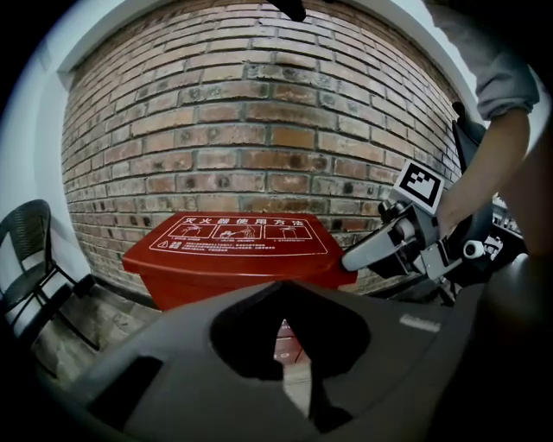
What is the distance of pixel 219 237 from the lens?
0.670ft

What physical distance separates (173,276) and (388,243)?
0.929 feet

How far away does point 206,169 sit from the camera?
298mm

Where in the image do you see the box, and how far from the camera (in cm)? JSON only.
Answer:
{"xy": [232, 250], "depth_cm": 16.0}

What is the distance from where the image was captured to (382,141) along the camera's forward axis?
0.313m

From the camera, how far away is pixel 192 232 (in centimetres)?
20.7

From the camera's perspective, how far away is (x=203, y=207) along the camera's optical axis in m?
0.331

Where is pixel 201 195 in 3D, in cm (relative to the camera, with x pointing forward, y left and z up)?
(31.9, 21.0, 6.5)

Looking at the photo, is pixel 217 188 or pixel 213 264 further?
pixel 217 188

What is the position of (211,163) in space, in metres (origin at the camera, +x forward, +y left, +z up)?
(0.294, 0.173, 0.142)

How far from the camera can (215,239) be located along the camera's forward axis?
0.197m

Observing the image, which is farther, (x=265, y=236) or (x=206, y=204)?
(x=206, y=204)

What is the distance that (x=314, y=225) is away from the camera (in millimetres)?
276

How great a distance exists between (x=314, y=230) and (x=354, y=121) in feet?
1.105

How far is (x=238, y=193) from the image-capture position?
331mm

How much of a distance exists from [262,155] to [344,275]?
12.10 inches

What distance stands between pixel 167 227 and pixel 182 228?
31 millimetres

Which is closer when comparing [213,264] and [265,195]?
[213,264]
